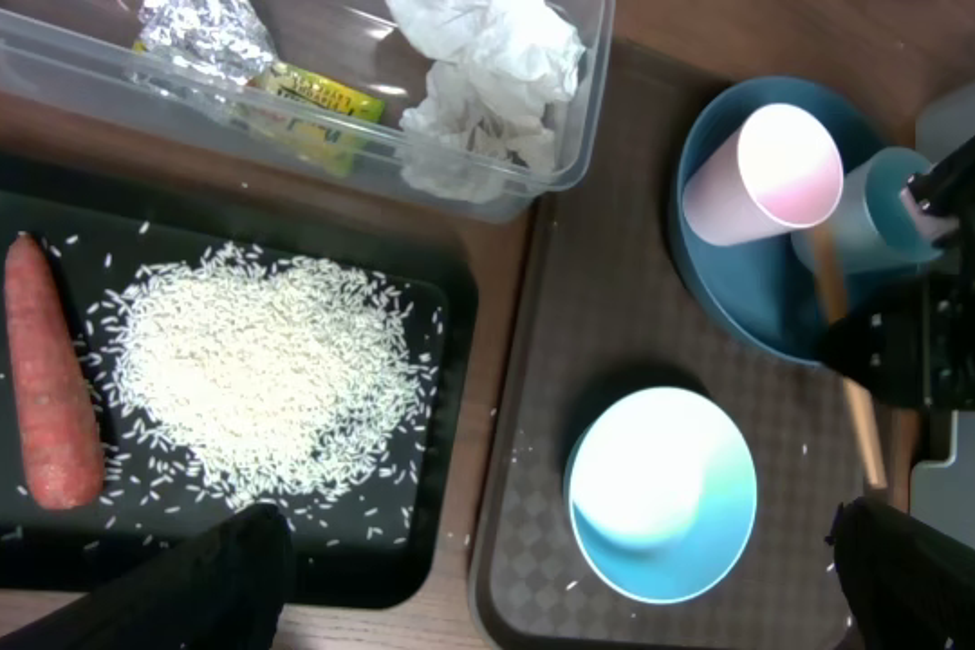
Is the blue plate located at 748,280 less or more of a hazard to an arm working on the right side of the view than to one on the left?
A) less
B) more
B
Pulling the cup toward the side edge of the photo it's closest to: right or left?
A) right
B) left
A
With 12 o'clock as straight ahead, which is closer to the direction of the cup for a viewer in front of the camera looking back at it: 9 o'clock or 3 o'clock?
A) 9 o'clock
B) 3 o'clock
A
